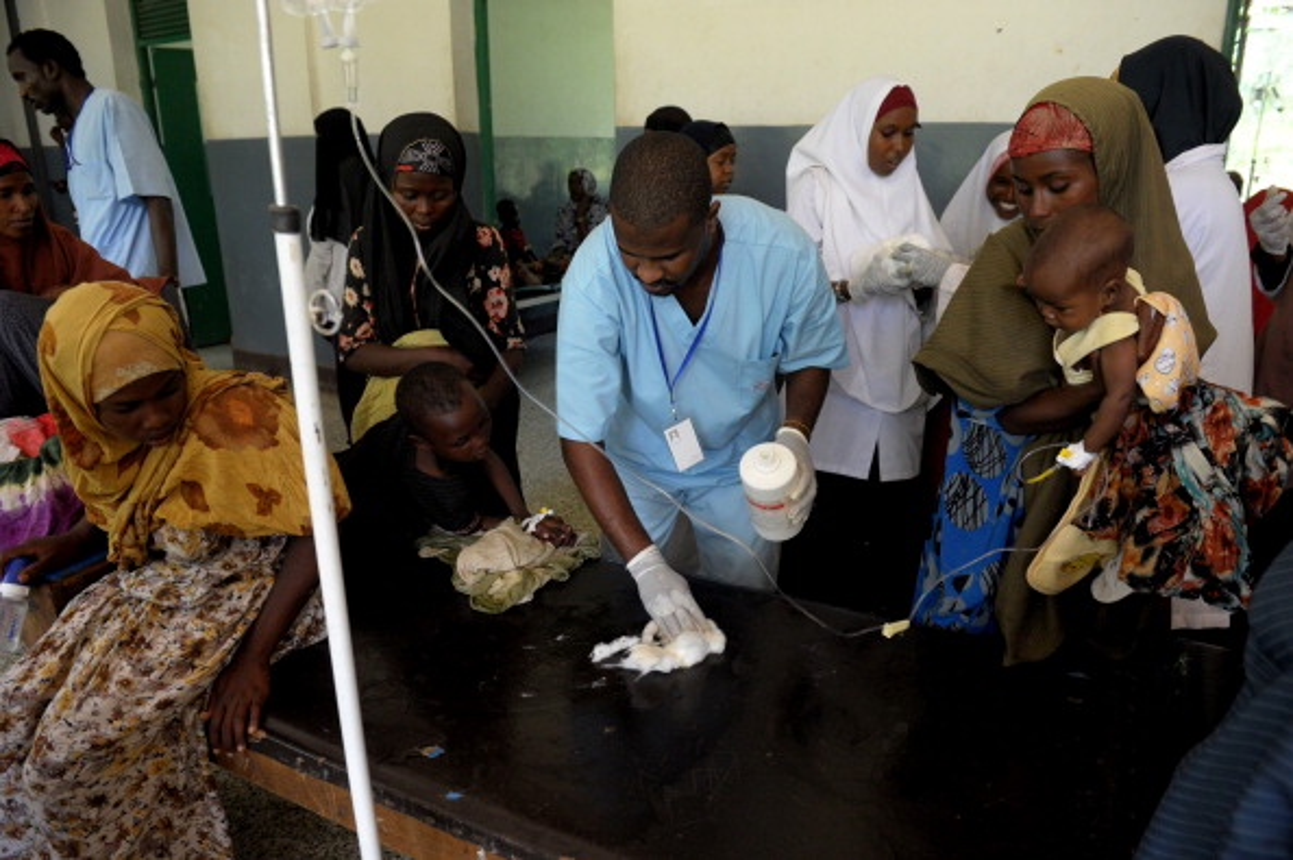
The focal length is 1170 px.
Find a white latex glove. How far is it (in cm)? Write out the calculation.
Position in the image: (804, 473)
Endpoints: (793, 427), (804, 519)
Span in the image = sqrt((804 - 793)^2 + (519 - 427)^2) = 93 px
True span: about 14.5 cm
Distance = focal length * true span / span in the image = 1170 * 14.5 / 93 = 182.4 cm
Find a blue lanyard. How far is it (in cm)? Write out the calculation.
Position in the image: (691, 349)
Endpoints: (673, 419), (719, 258)
Span in the image = sqrt((719 - 673)^2 + (419 - 258)^2) = 167 px
True span: about 28.9 cm
Distance = focal length * true span / span in the image = 1170 * 28.9 / 167 = 202.5 cm
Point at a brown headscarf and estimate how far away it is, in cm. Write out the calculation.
Position in the image: (1019, 336)
Endpoints: (1006, 662), (1115, 83)
Span in the image = sqrt((1115 - 1006)^2 + (662 - 83)^2) = 589 px
True span: about 95.2 cm
Distance = focal length * true span / span in the image = 1170 * 95.2 / 589 = 189.1 cm
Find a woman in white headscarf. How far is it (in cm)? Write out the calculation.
Position in the image: (882, 347)
Endpoints: (865, 608), (878, 77)
Span in the image = sqrt((878 - 865)^2 + (608 - 77)^2) = 531 px
True span: about 126.3 cm
Distance = focal length * true span / span in the image = 1170 * 126.3 / 531 = 278.3 cm
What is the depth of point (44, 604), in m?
2.010
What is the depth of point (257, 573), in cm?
191.9
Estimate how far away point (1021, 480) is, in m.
1.960
